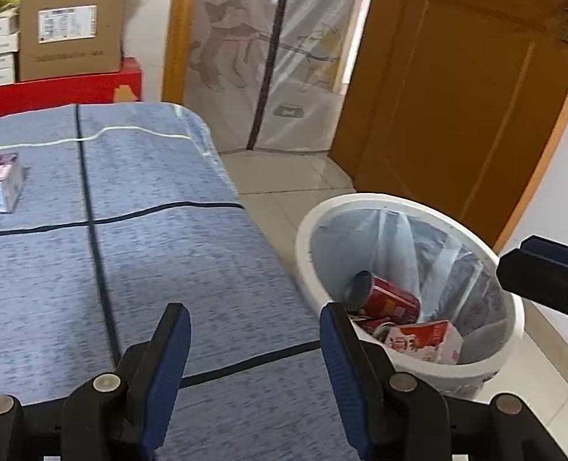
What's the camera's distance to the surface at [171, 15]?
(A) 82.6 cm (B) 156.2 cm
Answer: (A) 82.6 cm
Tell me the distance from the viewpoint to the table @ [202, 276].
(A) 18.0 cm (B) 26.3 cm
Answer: (B) 26.3 cm
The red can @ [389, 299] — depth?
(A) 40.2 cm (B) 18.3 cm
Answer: (A) 40.2 cm
